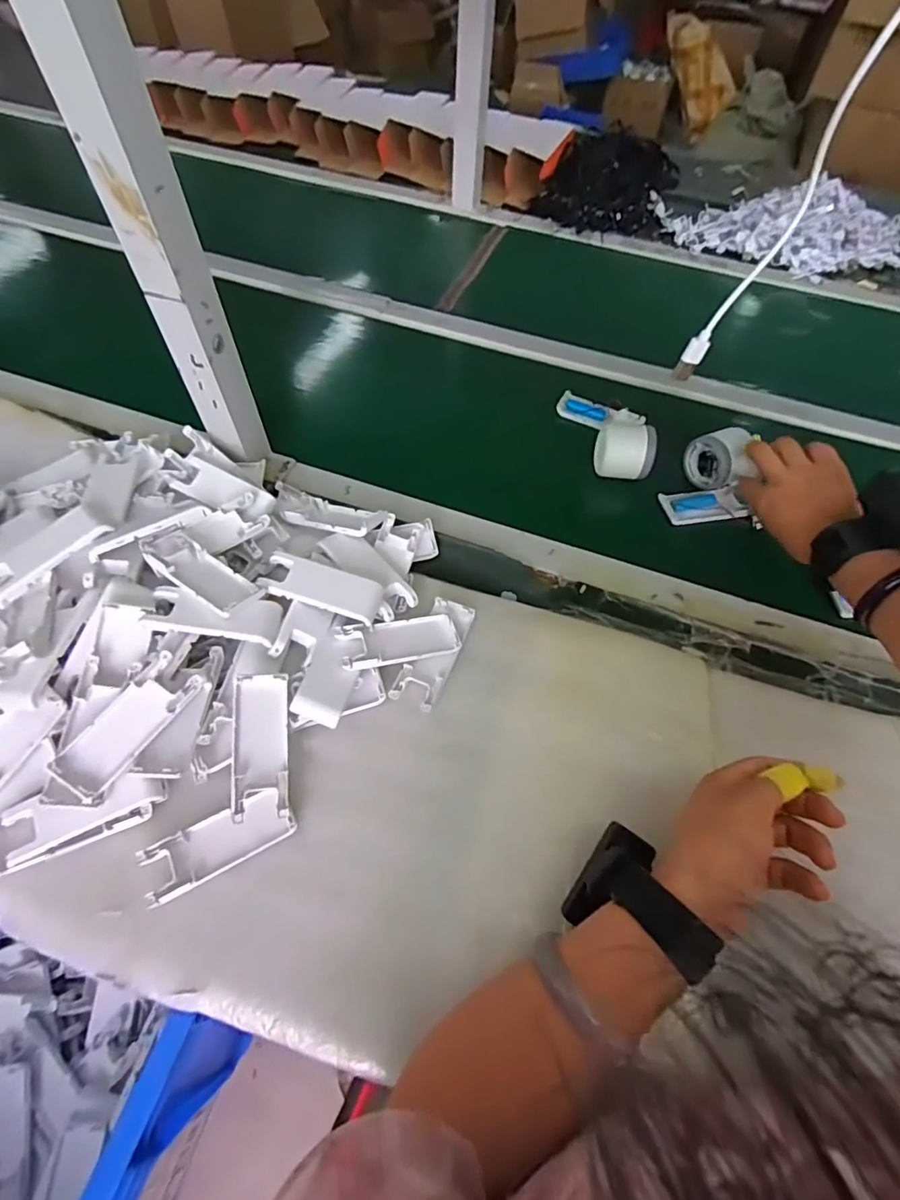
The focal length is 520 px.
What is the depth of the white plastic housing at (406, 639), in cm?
44.9
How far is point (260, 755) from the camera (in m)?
0.379
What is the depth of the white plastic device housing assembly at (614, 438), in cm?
61.0
